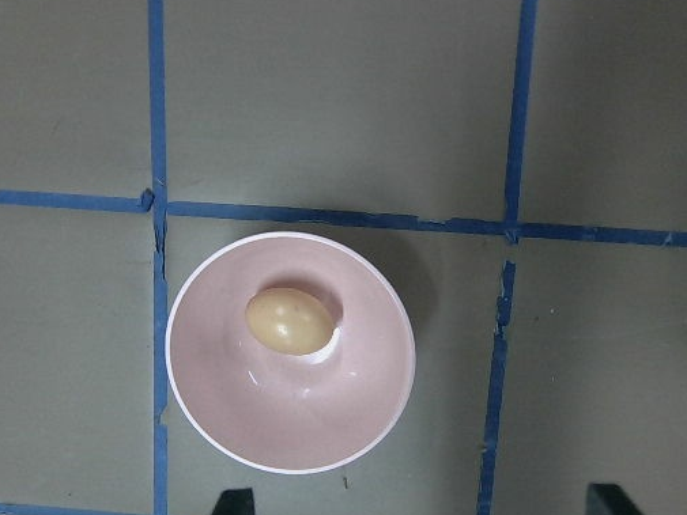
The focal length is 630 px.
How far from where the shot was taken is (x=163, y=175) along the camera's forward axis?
433mm

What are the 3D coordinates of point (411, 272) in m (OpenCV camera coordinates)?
(0.047, 0.010, 0.431)

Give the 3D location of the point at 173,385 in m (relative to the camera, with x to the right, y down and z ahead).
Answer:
(-0.102, 0.077, 0.380)

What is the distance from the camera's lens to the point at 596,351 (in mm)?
429

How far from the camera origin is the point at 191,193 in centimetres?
43.4

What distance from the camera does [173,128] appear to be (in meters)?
0.428

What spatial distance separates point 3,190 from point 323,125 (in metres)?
0.225

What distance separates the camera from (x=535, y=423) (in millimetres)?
441

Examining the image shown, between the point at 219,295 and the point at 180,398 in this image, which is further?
the point at 219,295

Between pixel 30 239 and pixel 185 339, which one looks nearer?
pixel 185 339

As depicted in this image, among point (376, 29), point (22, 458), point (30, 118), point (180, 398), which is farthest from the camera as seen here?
point (22, 458)

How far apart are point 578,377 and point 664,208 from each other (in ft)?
0.420

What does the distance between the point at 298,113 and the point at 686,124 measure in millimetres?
252

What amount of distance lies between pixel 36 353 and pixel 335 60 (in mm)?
297

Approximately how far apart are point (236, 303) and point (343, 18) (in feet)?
0.650

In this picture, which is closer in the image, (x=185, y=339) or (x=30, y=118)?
(x=185, y=339)

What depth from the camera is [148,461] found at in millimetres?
469

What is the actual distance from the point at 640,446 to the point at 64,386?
41.8 centimetres

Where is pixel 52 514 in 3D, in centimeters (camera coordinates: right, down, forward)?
(-22.2, 19.7, 48.2)

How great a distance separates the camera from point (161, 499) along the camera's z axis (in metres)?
0.473

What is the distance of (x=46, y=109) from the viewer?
0.432 m

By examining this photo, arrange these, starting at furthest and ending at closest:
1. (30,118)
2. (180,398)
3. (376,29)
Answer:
(30,118), (376,29), (180,398)

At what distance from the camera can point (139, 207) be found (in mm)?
437
